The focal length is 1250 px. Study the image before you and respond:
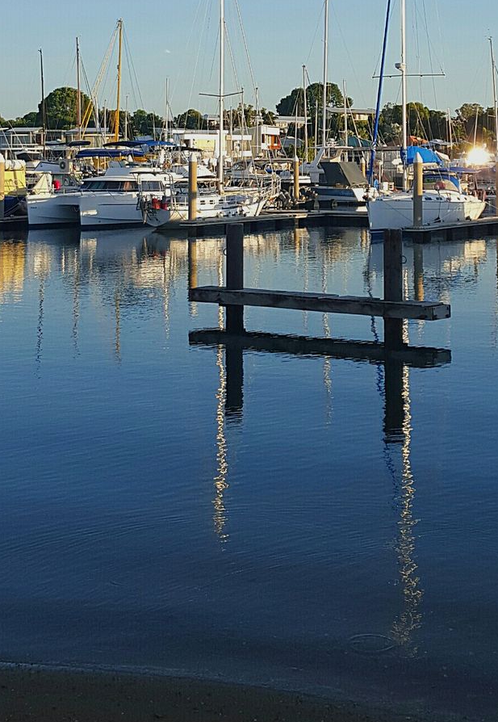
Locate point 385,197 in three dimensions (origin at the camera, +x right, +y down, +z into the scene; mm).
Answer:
(6771, -8126, 61359)

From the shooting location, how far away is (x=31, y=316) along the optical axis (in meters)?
33.8

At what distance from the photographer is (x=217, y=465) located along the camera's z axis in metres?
17.2

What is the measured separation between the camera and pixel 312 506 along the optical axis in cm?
1500

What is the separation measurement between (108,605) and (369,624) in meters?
2.40

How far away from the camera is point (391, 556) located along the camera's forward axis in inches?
512

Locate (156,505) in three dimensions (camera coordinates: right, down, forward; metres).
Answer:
(-1.09, 1.71, 15.16)

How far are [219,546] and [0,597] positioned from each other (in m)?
2.52

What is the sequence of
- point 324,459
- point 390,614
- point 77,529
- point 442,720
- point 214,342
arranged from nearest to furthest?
point 442,720 → point 390,614 → point 77,529 → point 324,459 → point 214,342

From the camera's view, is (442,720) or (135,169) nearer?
(442,720)

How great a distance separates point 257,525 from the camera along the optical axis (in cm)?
1426

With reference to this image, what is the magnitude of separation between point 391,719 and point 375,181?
2530 inches

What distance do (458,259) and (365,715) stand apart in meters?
42.9

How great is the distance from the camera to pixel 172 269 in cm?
4741

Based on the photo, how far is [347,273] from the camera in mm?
44811

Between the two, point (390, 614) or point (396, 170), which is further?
point (396, 170)

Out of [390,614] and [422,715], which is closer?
[422,715]

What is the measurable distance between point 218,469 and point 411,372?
8.09 m

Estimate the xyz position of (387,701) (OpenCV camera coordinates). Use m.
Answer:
(1.03, 2.50, 9.31)

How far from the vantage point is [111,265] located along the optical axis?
49322 mm

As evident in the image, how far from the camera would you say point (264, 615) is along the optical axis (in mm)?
11281

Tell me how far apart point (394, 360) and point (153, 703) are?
16.3 metres

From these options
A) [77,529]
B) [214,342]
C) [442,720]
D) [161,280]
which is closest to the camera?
[442,720]
